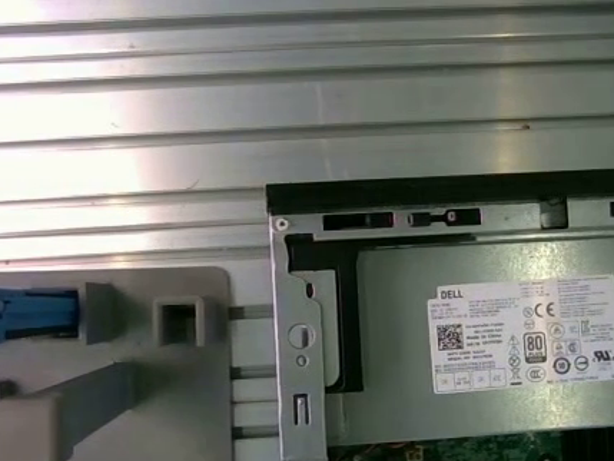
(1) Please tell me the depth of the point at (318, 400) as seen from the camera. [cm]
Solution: I'd say 20.2 cm.
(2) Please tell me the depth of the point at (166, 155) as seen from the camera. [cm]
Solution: I'd say 38.7 cm.
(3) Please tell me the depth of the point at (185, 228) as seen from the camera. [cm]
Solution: I'd say 38.2 cm.
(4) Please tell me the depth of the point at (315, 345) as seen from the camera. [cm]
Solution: I'd say 20.4 cm.
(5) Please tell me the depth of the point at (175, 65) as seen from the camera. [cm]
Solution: I'd say 39.4 cm.
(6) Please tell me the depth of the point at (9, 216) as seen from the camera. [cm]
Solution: I'd say 38.0 cm.
